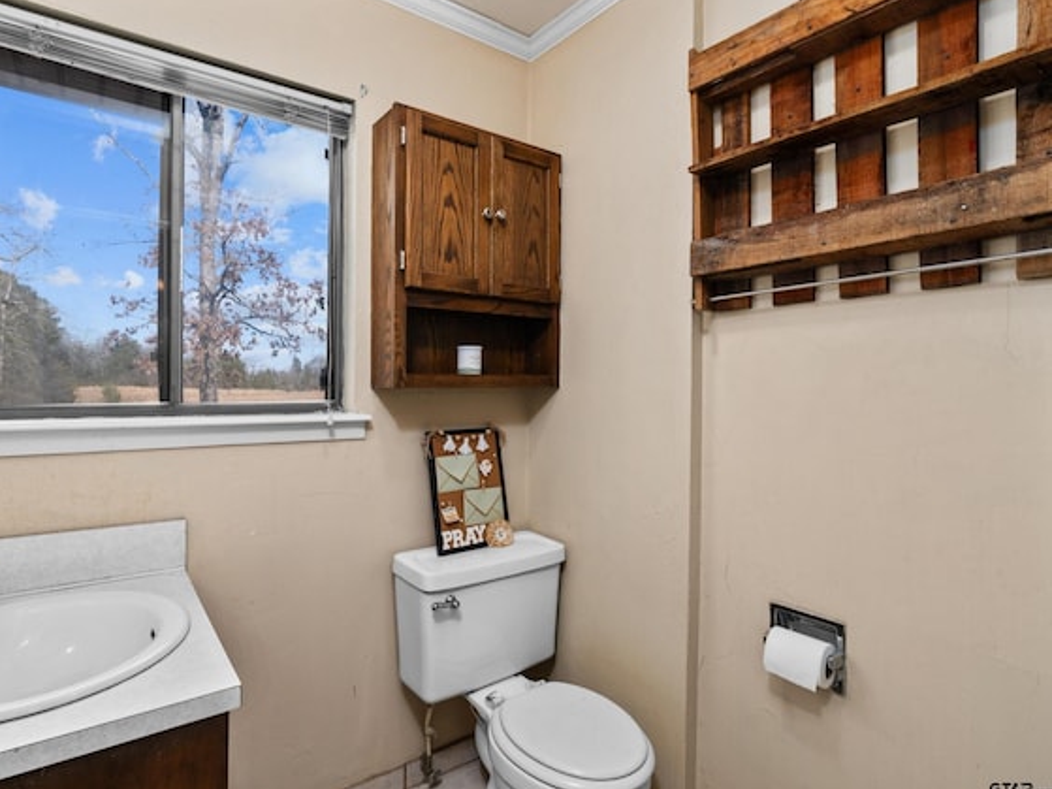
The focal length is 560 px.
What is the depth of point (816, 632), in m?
1.288
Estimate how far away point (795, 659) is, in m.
1.248
